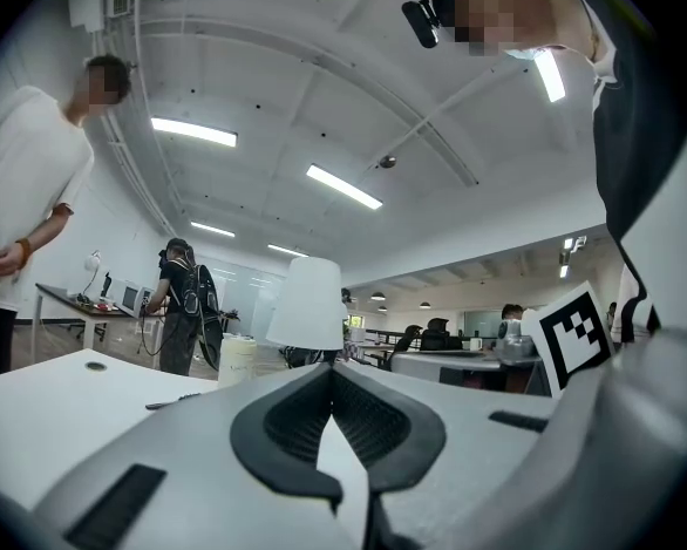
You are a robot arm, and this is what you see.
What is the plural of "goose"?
Geese

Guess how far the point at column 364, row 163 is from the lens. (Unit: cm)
Around 267 cm

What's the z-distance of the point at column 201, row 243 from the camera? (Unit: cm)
Around 438 cm

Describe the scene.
A gripper with dark, ridged fingers is held over a white table in a large, bright office or workshop with a white ceiling and strip lights. A person in a white shirt stands on the left, and another person wearing a backpack stands near a desk further back. A white, tapered object stands beyond the gripper, and a black and white square marker is on the right.

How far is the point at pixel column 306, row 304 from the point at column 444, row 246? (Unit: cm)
Around 319 cm

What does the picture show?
It shows a wide-angle view past a gripper's dark fingers into a bright indoor workspace with several people.

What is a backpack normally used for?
It is used for carrying things on your back.

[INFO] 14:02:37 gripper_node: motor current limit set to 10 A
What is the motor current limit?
10 A

